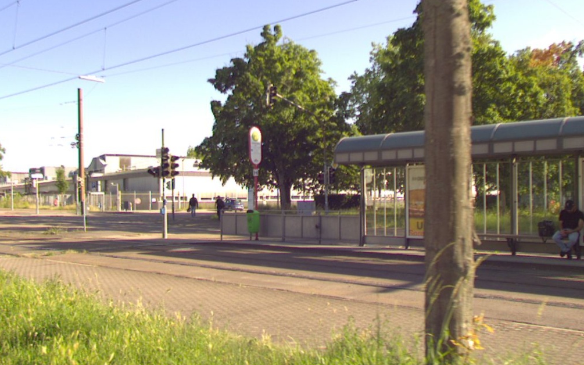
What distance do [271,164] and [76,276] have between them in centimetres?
2782

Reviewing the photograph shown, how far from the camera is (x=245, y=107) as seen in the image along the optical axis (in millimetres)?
41030

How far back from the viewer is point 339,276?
1077cm

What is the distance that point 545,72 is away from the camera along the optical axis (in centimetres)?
3416

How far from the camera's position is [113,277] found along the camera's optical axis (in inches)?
389

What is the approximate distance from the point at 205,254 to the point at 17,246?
776 centimetres

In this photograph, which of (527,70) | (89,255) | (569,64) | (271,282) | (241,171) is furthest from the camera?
(241,171)

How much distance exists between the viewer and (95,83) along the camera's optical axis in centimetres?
3386

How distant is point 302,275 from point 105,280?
3587 millimetres

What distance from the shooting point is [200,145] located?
4447 cm

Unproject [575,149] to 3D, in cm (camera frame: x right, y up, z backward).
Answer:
(553, 62, -1161)

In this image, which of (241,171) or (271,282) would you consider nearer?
(271,282)

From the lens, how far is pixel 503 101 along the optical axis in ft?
100

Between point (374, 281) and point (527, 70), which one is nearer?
point (374, 281)

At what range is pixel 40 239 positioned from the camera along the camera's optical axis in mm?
22121

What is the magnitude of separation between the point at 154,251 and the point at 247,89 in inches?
950

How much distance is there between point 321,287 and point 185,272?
11.3ft

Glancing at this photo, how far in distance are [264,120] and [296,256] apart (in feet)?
79.5

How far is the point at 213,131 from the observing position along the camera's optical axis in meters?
42.1

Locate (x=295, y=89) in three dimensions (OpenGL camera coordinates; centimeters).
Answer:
(19, 594, -3830)

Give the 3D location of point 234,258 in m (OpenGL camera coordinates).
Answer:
(-1.44, -1.84, -14.27)

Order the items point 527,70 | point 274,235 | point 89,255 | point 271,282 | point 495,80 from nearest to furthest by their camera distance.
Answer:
point 271,282, point 89,255, point 274,235, point 495,80, point 527,70

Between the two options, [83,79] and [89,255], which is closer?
[89,255]
